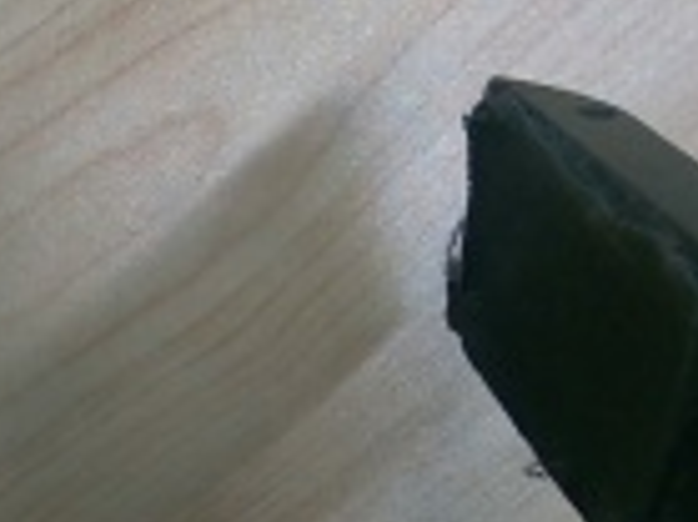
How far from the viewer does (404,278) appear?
0.409ft

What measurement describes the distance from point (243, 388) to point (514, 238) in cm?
3.6

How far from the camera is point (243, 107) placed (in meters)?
0.12

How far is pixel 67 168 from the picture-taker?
11.2cm

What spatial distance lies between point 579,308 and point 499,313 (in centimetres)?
1.2

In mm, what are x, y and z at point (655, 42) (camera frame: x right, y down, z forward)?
(34, -25, 133)

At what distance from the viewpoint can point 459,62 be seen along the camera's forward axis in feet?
0.41

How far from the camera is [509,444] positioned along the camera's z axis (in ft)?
0.42

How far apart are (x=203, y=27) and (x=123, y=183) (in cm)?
1.9

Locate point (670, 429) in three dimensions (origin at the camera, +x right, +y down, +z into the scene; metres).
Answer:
(0.021, 0.011, 0.081)

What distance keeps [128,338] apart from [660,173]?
5.5 centimetres

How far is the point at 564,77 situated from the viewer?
0.13m

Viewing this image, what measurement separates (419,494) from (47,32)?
65 mm

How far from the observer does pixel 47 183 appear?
0.367 ft

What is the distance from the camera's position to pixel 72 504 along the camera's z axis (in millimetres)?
114

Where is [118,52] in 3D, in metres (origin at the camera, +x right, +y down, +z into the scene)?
(-0.025, -0.022, 0.114)

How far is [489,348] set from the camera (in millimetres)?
104
